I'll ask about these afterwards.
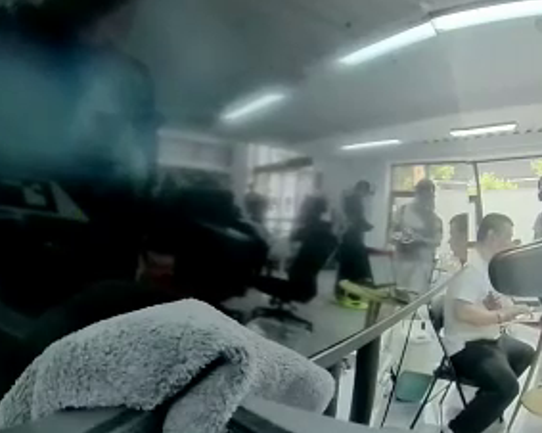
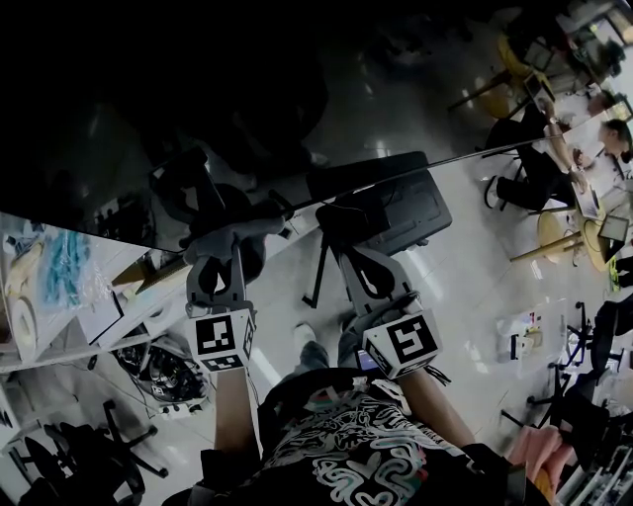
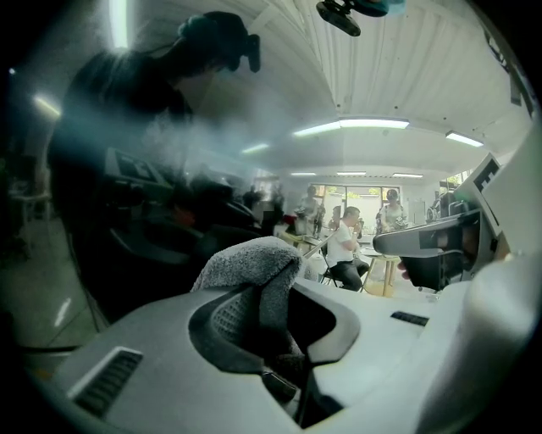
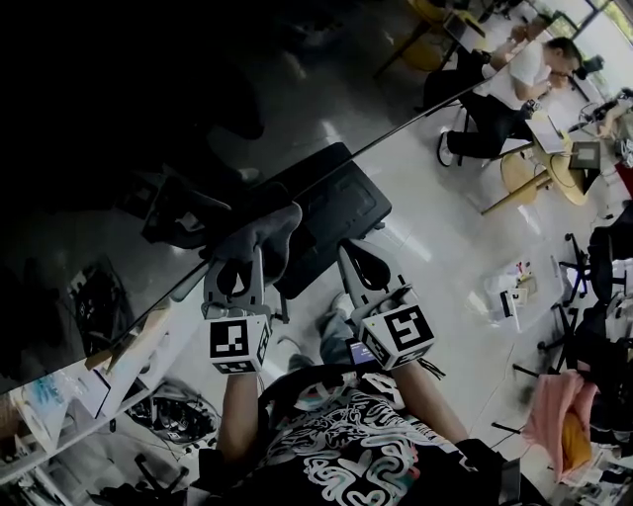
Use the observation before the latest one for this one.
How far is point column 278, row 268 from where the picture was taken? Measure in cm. About 9.1 cm
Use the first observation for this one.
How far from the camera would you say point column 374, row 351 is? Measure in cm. About 59.9 cm
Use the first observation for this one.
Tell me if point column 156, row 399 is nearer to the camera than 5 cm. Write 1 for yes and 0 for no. 0
